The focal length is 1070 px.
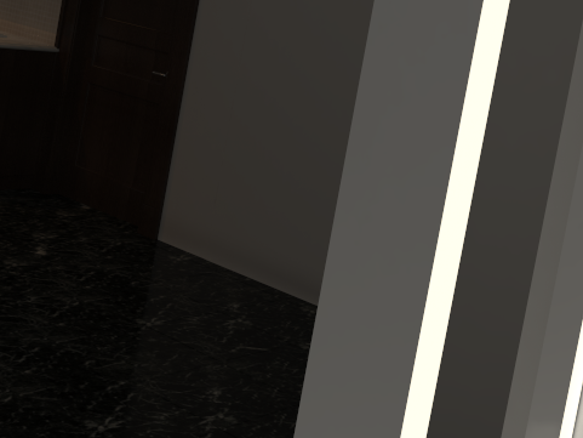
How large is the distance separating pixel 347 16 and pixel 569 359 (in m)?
3.66

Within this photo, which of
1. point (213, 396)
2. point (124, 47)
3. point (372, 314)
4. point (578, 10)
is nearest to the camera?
point (372, 314)

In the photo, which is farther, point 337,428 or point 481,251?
point 481,251

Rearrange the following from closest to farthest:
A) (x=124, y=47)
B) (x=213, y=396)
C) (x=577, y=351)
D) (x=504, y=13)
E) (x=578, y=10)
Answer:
(x=504, y=13) < (x=577, y=351) < (x=578, y=10) < (x=213, y=396) < (x=124, y=47)

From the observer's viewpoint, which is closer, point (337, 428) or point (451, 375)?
point (337, 428)

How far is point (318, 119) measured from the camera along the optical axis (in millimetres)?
5483

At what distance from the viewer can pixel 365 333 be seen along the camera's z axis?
1.34 metres

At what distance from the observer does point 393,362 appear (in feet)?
4.33

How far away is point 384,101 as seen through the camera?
1.30 meters

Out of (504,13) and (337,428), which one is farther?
(337,428)

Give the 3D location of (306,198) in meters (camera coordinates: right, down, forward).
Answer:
(0.08, -0.11, 5.56)

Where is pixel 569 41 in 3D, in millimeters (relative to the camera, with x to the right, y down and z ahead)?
(920, -580, 3456)

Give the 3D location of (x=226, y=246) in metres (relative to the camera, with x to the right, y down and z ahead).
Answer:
(-0.35, 0.14, 5.94)

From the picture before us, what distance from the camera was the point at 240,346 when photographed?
4.81m

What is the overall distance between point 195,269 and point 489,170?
2.47m

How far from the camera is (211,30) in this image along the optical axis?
594cm

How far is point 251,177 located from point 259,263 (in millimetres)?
455

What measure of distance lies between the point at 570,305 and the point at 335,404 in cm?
67

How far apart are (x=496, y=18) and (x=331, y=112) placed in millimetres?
4197

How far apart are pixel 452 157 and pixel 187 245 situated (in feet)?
16.3

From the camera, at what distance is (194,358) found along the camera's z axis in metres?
4.59

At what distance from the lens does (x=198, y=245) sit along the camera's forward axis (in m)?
6.08

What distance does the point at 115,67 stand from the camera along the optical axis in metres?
6.59
